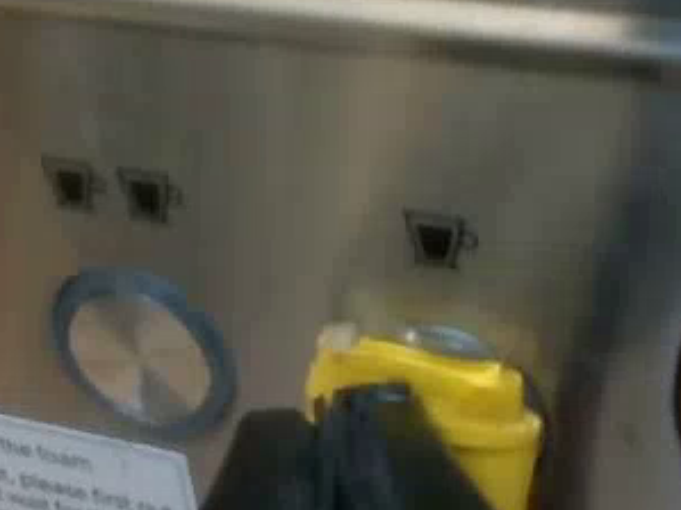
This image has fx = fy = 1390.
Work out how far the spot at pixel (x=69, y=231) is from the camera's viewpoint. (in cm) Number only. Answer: 12.7
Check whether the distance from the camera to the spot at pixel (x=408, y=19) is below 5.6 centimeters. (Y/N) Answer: N
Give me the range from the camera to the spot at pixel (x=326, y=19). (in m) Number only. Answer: 0.103
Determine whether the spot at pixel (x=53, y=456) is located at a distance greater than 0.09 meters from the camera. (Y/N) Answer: Y
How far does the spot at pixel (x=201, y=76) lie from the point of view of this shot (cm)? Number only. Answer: 11.0
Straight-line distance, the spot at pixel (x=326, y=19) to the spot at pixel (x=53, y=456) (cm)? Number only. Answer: 6.7
